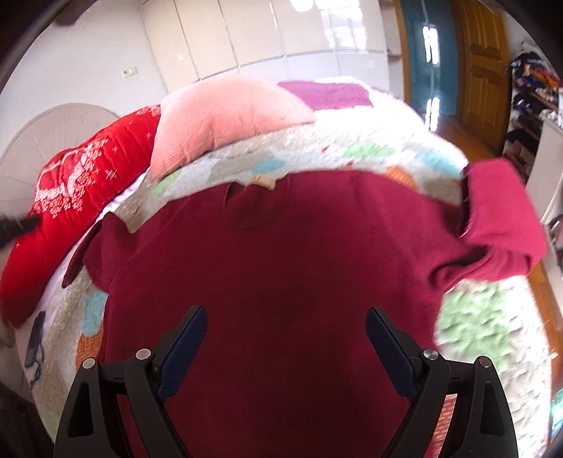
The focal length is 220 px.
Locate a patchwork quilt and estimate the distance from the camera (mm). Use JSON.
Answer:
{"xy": [352, 148], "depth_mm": 341}

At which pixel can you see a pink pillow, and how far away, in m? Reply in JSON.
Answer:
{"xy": [225, 116], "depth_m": 0.397}

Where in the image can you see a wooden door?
[482, 70]

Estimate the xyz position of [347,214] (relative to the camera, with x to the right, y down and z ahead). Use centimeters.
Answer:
(6.8, -3.9, 22.1)

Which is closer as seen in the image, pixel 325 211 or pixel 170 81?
pixel 325 211

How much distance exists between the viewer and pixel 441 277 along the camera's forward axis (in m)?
0.15

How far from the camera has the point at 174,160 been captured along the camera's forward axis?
1.360 ft

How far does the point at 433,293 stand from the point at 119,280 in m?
0.35

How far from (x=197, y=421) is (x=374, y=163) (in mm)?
373

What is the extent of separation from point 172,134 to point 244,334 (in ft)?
1.48

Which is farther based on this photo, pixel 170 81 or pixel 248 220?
pixel 170 81

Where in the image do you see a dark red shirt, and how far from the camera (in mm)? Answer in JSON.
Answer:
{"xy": [282, 268], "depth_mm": 202}

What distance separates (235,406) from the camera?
0.13 metres

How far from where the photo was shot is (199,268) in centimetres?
22.5

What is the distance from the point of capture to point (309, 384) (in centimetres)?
13.1

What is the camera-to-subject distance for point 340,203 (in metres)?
0.23

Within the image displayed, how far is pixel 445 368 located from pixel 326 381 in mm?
93

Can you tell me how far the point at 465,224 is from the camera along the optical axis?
0.463 ft

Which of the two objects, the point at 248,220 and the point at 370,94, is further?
the point at 370,94

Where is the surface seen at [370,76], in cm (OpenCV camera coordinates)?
(72.6, -144.3, 125.9)

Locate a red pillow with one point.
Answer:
(81,197)

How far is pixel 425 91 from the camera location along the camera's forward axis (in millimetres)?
1603
